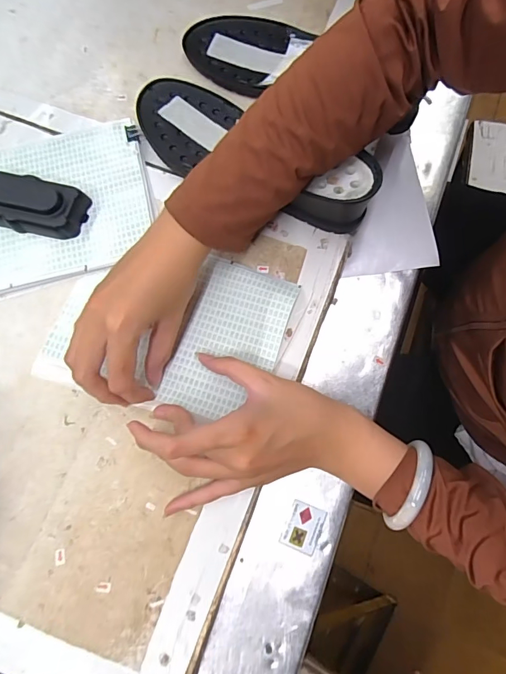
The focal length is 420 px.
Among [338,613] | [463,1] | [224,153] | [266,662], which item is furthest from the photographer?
[338,613]

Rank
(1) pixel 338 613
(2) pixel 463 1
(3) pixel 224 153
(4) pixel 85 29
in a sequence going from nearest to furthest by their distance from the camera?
1. (2) pixel 463 1
2. (3) pixel 224 153
3. (4) pixel 85 29
4. (1) pixel 338 613

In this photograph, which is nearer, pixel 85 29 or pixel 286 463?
pixel 286 463

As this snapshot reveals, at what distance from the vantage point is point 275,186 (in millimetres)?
311

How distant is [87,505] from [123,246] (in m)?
0.23

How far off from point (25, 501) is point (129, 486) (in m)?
0.09

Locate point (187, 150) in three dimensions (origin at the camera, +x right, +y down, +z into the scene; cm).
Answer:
(-6.2, -18.9, 41.8)

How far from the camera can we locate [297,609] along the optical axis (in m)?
0.36

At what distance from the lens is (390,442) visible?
1.096 ft

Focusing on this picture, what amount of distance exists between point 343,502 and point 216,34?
49.6 cm

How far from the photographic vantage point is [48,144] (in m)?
0.45

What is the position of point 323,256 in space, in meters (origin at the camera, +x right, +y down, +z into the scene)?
(0.070, -0.079, 0.385)

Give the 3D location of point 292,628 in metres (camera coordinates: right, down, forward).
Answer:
(0.037, 0.234, 0.356)

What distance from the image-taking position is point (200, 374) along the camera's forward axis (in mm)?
383

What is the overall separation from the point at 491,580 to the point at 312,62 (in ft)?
1.32

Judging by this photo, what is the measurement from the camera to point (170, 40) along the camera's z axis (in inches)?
18.13

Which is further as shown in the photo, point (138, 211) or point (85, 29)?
point (85, 29)

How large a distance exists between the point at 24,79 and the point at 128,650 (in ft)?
1.82

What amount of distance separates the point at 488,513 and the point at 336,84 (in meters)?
0.34

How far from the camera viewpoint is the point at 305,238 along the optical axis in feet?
1.29

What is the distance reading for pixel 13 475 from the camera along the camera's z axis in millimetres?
390

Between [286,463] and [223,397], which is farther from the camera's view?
[223,397]

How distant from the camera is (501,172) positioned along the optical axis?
81.0 centimetres
